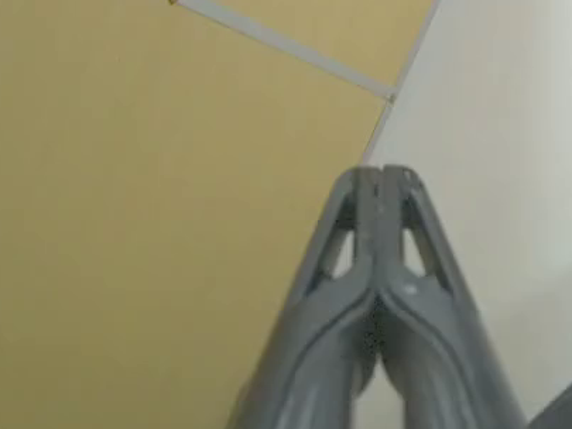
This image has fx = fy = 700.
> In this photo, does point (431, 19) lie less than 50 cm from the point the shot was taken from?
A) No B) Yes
A
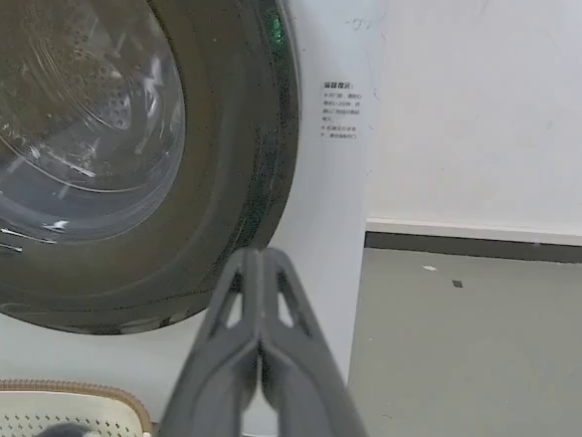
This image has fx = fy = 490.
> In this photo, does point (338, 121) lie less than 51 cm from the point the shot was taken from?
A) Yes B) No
A
